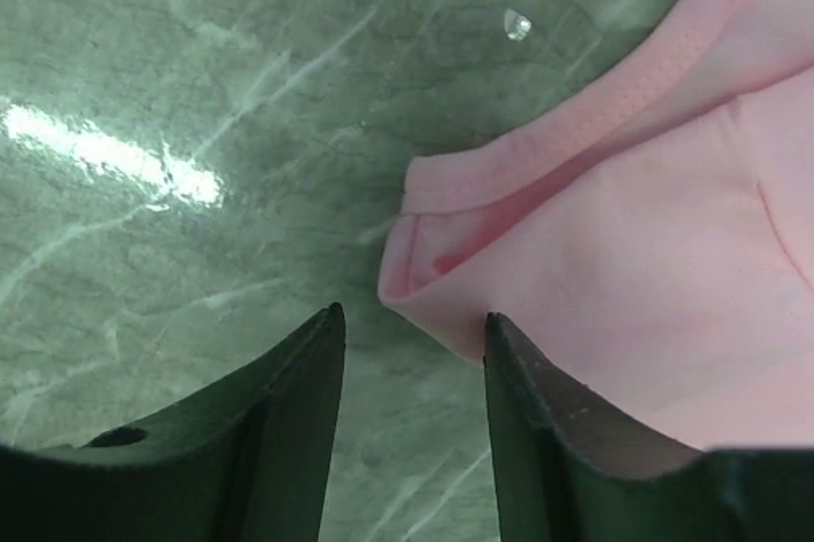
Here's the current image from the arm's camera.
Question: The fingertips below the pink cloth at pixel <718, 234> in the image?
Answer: Yep.

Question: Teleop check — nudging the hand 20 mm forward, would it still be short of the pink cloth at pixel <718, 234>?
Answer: Yep

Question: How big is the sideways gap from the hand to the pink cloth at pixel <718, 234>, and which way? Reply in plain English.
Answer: For the pink cloth at pixel <718, 234>: 83 mm right.

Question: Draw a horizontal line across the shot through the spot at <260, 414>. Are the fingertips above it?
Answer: Yep.

